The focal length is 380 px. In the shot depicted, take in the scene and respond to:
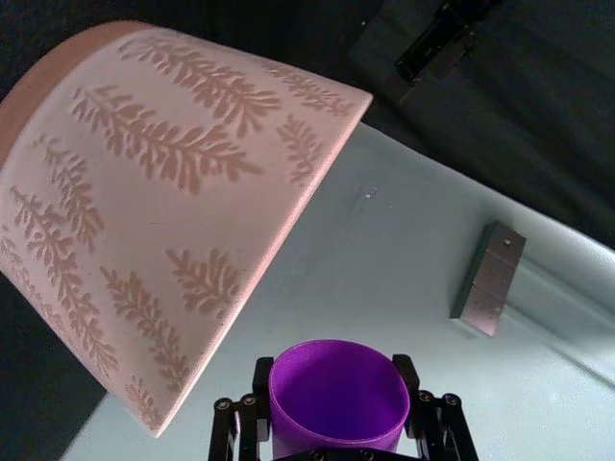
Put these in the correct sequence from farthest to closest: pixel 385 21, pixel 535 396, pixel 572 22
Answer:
pixel 535 396 → pixel 385 21 → pixel 572 22

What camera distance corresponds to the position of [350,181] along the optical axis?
0.881m

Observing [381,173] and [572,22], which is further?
[381,173]

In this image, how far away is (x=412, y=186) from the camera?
911mm

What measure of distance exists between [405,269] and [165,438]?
0.580 m

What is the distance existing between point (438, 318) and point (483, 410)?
21.3 cm

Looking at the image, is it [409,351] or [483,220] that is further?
[483,220]

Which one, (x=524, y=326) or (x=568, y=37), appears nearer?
(x=568, y=37)

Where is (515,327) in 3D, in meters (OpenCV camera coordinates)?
(0.482, 0.225, 0.868)

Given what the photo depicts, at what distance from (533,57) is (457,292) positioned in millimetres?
500

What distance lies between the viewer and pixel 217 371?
0.716 metres

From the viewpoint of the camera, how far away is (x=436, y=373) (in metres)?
0.803

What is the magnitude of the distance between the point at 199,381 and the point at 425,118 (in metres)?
0.726

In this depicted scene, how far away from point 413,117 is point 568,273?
1.767ft

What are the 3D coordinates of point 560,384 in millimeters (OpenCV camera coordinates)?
(579, 351, 855)

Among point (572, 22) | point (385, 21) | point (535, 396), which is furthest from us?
point (535, 396)

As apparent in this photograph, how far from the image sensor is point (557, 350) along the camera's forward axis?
0.874 meters

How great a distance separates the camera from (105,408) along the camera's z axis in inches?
26.25

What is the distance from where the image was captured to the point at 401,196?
0.898 metres

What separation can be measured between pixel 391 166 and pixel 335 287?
329mm

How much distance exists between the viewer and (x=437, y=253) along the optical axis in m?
0.878

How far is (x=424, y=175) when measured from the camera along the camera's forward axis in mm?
927

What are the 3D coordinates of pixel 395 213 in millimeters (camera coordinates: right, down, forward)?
(206, -40, 882)
